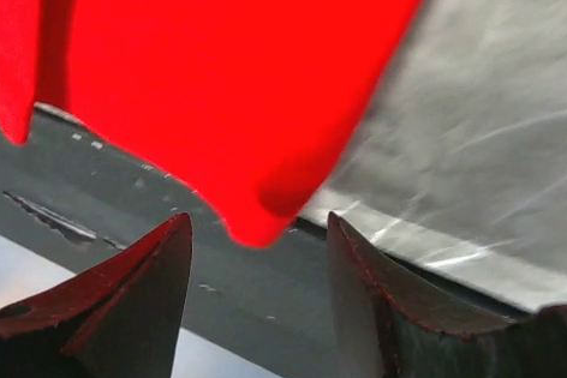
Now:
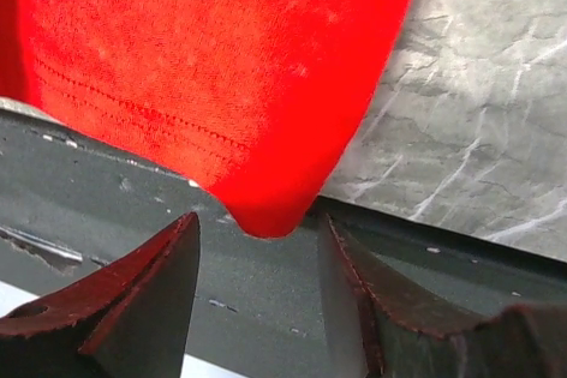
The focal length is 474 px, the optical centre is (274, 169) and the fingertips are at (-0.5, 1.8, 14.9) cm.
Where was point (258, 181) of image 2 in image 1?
[249, 201]
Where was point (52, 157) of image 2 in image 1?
[79, 152]
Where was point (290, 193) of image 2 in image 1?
[274, 210]
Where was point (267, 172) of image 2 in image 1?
[256, 194]
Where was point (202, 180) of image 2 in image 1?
[203, 190]
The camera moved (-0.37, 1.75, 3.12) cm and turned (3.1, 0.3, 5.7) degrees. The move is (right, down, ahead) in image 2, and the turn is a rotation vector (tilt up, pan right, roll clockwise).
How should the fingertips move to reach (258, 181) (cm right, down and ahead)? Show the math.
Match in image 1: (249, 201)
Lens distortion: small
Corrected for the turn = (249, 201) rotated by (-3.1, -0.3, -5.7) degrees = (251, 229)
Disparity in y = 229 - 181 = 48 px
Pixels from centre = 229 - 169 = 60 px
Depth = (focal length × move down - pixels from centre × move ahead) / disparity = (474 × 1.75 - 60 × 3.12) / 48 = (829.5 - 187.2) / 48 = 642.3 / 48 = 13.4 cm
Right of the camera = (x - centre x) × depth / focal length = (258 - 274) × 13.4 / 474 = -0.5 cm
Down from the camera = (y - centre y) × depth / focal length = (181 - 169) × 13.4 / 474 = 0.3 cm
From the fingertips = (right, down, depth) - fingertips = (-0.5, 0.3, 13.4) - (-0.5, 1.8, 14.9) = (0.0, -1.5, -1.5) cm
If I closed now, would that point be between the fingertips? no
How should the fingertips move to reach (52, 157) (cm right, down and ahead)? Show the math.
Match in image 1: (79, 152)
Lens distortion: small
Corrected for the turn = (79, 152) rotated by (-3.1, -0.3, -5.7) degrees = (77, 197)
Disparity in y = 197 - 157 = 40 px
Pixels from centre = 197 - 169 = 28 px
Depth = (focal length × move down - pixels from centre × move ahead) / disparity = (474 × 1.75 - 28 × 3.12) / 40 = (829.5 - 87.36) / 40 = 742.14 / 40 = 18.6 cm
Right of the camera = (x - centre x) × depth / focal length = (52 - 274) × 18.6 / 474 = -8.7 cm
Down from the camera = (y - centre y) × depth / focal length = (157 - 169) × 18.6 / 474 = -0.5 cm
From the fingertips = (right, down, depth) - fingertips = (-8.7, -0.5, 18.6) - (-0.5, 1.8, 14.9) = (-8.2, -2.3, 3.7) cm
If I closed now, would that point be between the fingertips? no
